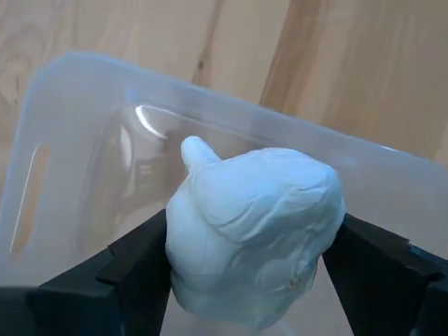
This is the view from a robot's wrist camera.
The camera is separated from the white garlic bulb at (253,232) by 0.07 m.
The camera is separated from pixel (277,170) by 0.08 m.
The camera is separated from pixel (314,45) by 0.20 m.
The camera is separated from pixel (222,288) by 0.08 m.
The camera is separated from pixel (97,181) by 0.20 m.
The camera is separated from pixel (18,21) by 0.18 m.
